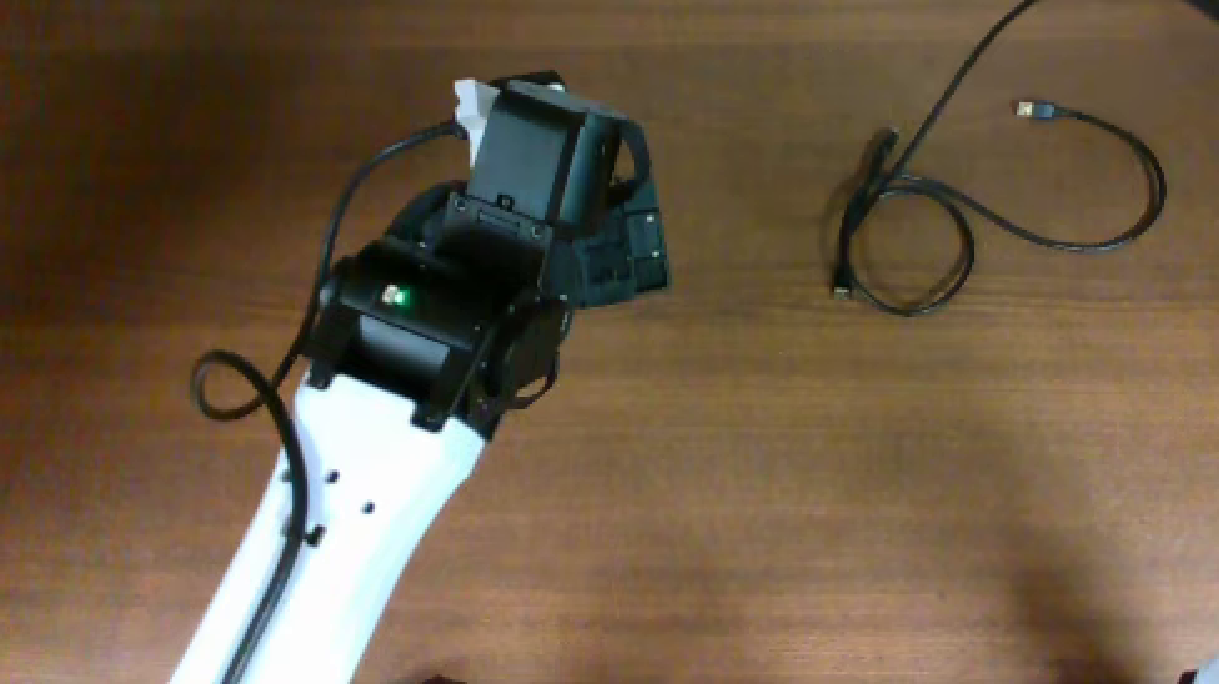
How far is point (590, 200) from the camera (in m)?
0.520
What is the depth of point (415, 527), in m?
0.449
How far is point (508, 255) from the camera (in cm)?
49.7
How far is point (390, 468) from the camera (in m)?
0.425
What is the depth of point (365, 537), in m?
0.419
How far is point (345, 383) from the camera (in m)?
0.437
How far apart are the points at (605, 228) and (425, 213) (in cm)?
10.2
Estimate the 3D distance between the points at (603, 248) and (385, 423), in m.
0.214
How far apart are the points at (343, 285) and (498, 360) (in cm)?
6.8
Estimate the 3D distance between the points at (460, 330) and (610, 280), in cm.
19.2
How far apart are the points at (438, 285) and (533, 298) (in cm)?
4.0
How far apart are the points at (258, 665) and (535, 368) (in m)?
0.152
